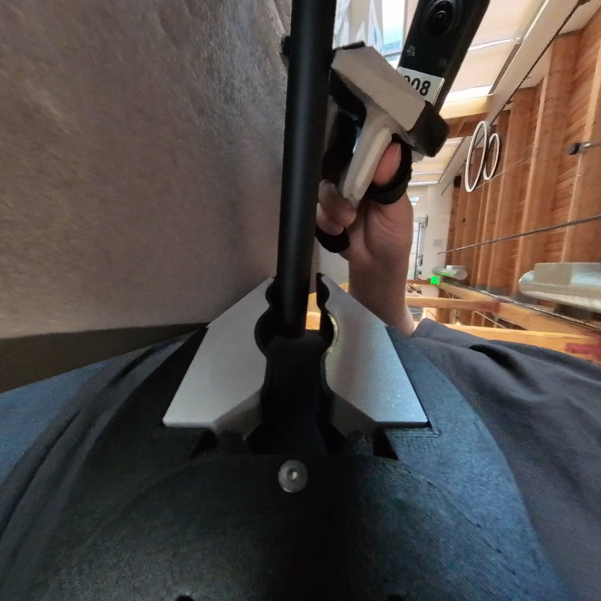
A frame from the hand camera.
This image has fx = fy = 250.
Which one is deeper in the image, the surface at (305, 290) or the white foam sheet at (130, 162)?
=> surface at (305, 290)
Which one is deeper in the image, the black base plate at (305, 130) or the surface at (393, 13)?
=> surface at (393, 13)
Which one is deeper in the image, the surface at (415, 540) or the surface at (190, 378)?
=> surface at (190, 378)
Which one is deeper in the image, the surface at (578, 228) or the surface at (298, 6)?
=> surface at (578, 228)
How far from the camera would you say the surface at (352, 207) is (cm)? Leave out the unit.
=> 19.8
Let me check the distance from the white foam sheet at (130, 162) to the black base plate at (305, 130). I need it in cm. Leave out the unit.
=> 6.2
